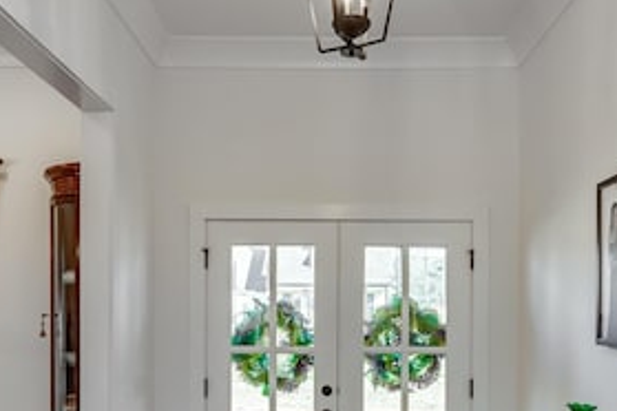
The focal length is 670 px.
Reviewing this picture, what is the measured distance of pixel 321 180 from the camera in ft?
13.1

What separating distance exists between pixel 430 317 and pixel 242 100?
1676 mm

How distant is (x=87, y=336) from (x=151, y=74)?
5.34 feet

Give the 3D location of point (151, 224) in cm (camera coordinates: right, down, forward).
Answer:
(-90, 13, 392)

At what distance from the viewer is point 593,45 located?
2.91m

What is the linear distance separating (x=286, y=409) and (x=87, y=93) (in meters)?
2.00

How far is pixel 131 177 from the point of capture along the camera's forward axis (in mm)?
3537

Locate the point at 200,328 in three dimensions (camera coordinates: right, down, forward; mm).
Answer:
(-625, 721, 3850)

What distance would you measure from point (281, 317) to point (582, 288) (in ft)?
5.57

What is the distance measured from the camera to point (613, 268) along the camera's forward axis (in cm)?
252

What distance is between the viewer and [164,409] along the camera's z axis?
3787mm

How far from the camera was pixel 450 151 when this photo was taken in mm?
4016

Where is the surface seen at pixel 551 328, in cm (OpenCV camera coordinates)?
(123, 62, 329)

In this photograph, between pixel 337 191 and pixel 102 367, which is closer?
pixel 102 367

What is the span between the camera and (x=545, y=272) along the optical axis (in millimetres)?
3439

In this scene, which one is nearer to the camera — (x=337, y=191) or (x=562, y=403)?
(x=562, y=403)

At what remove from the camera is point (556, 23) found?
339cm

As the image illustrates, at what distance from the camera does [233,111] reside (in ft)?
13.3

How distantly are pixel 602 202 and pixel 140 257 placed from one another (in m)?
2.32

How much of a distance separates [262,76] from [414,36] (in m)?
0.91

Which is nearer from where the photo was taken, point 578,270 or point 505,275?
point 578,270
